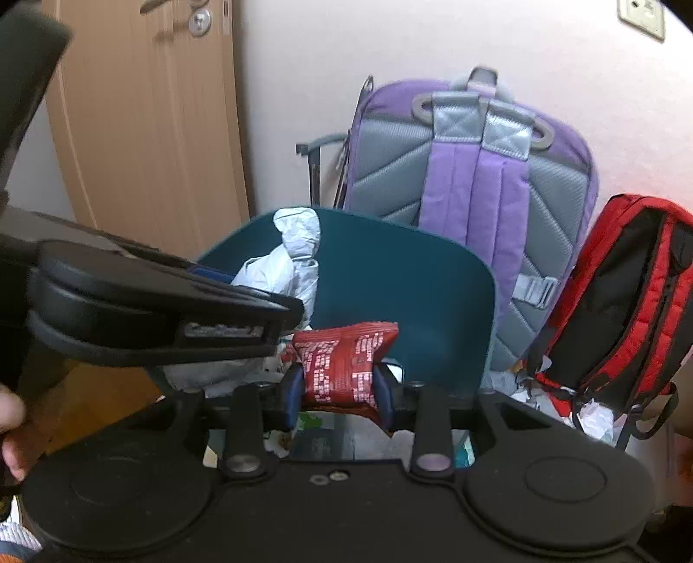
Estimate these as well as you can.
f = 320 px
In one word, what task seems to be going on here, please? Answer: Tidying
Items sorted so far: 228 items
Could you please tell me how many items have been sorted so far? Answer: 228 items
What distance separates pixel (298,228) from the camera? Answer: 183 mm.
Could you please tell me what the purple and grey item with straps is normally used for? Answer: Carrying belongings on the back
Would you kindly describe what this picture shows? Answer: A black gripper holds a red wrapper over a dark teal bin with other items in it, with a purple and grey backpack and a red and black bag behind it and a wooden door to the left.
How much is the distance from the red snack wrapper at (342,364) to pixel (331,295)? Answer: 237 mm.
